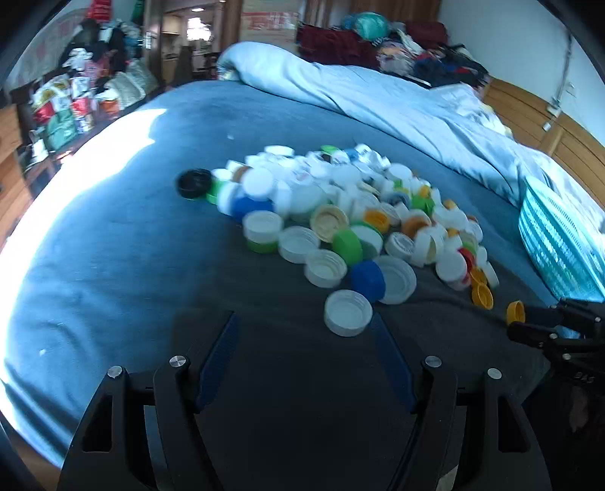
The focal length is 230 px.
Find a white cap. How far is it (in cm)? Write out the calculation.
Location: (348, 312)
Edges: (348, 289), (348, 337)
Size in the image = 337 - 289 = 48 px
Actual size ≈ 3.2 cm
Depth = focal length · actual size / size in the image = 230 · 3.2 / 48 = 15.3 cm
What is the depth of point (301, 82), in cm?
63.2
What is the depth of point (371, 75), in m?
0.904
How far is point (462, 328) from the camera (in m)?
0.160
